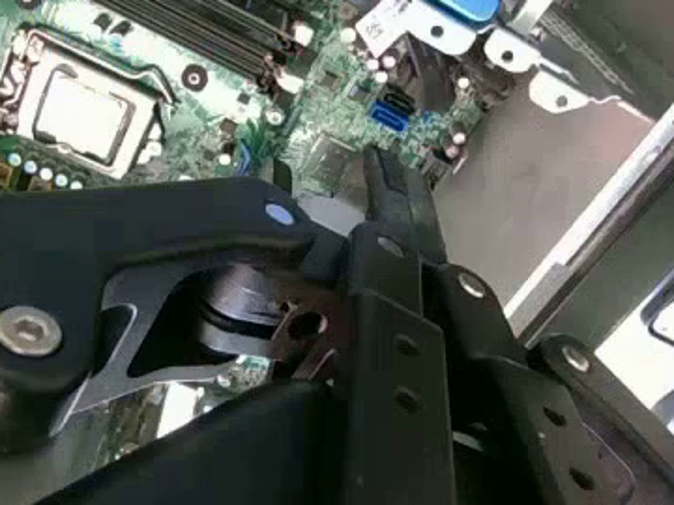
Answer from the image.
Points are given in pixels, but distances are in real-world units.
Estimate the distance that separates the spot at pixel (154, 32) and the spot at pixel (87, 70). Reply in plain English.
My estimate is 34 millimeters.
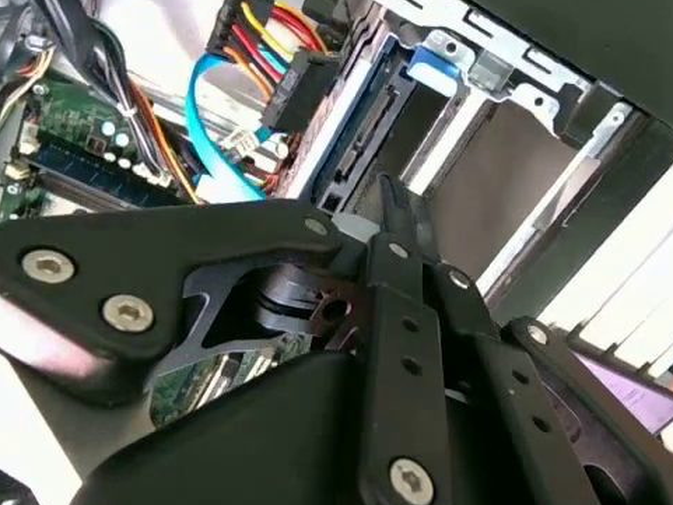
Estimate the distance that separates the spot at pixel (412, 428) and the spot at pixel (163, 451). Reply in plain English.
My estimate is 30 millimeters.
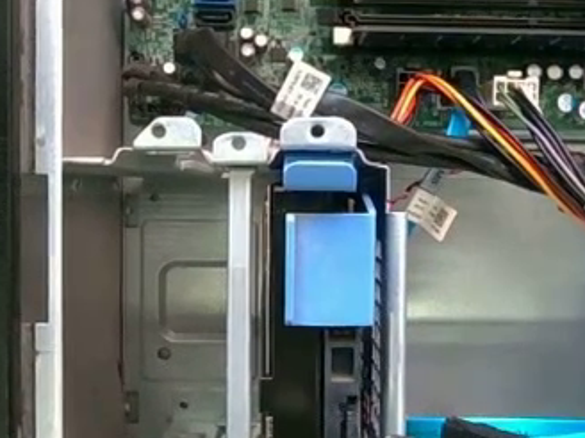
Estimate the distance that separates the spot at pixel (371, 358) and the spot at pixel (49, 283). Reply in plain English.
My estimate is 77 millimeters.
